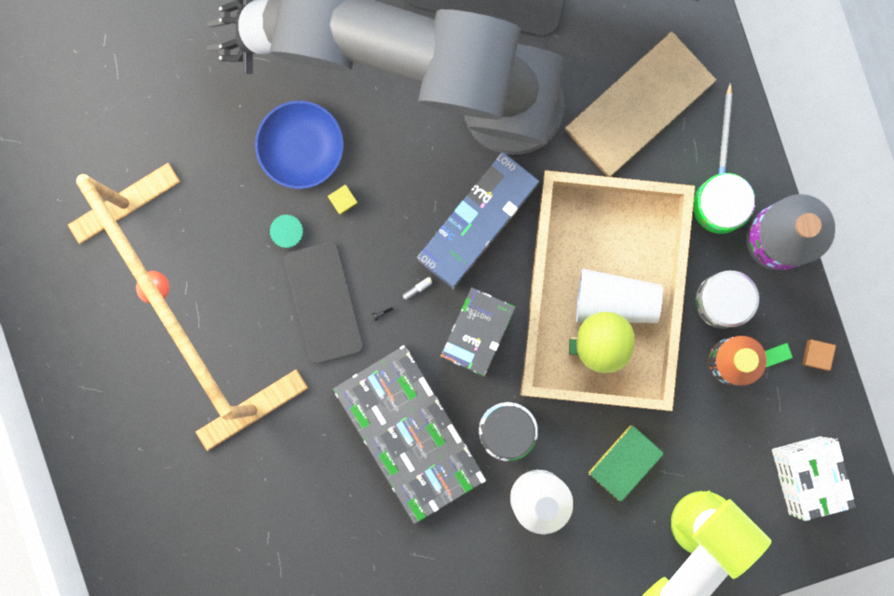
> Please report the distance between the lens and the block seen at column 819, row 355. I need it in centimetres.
361cm
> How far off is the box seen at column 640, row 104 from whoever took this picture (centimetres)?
363cm
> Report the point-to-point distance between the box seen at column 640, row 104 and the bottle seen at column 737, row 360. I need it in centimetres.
40cm
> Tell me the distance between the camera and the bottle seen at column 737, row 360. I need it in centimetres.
346cm
